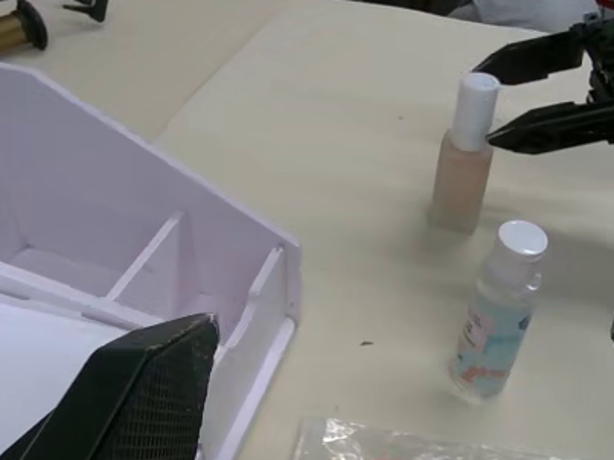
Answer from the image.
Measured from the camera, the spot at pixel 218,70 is 60 cm away.
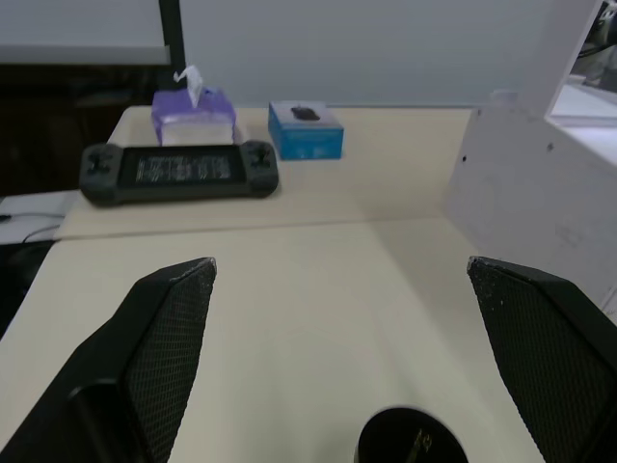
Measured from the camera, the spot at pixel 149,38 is 70 cm away.
